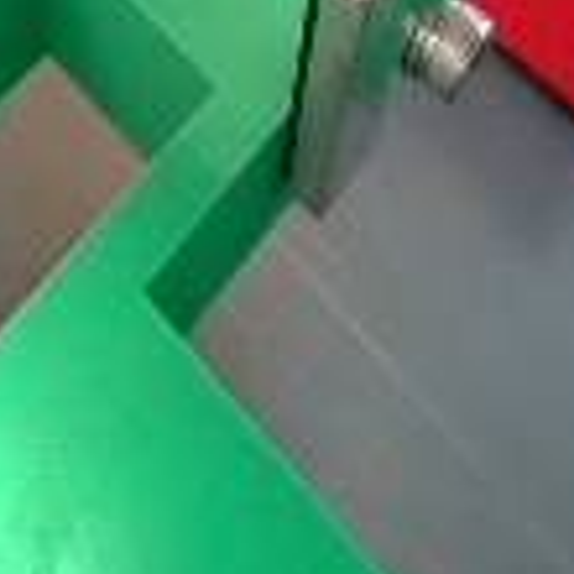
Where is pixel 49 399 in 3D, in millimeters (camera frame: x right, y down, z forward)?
(-32, 12, 108)

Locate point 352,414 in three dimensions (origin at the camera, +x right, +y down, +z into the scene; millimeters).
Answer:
(16, 25, 226)

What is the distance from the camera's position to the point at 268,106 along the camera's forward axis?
13.3 cm

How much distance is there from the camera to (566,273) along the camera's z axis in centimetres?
25.5

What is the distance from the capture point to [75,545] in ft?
0.335

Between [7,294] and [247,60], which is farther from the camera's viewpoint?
[7,294]

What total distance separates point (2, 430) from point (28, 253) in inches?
5.11

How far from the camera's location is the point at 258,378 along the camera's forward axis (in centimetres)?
22.5

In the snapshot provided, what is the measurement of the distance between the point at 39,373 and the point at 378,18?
0.060 meters

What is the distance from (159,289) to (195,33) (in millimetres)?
35

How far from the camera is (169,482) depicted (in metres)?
0.108

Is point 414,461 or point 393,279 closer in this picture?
point 414,461

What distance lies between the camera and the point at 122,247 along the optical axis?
0.119 m

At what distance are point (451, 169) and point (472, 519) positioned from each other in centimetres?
8.3

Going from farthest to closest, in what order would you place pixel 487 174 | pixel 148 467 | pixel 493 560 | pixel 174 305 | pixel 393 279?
pixel 487 174 > pixel 393 279 > pixel 493 560 > pixel 174 305 > pixel 148 467

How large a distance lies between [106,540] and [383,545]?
0.399ft

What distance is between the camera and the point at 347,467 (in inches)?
8.66

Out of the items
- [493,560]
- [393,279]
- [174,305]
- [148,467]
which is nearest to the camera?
[148,467]

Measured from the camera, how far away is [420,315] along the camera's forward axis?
0.792ft

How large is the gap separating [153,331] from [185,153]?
24mm

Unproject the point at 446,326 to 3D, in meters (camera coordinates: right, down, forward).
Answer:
(0.043, 0.008, 0.241)

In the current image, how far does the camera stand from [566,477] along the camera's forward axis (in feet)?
0.754

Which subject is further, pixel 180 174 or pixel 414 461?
pixel 414 461
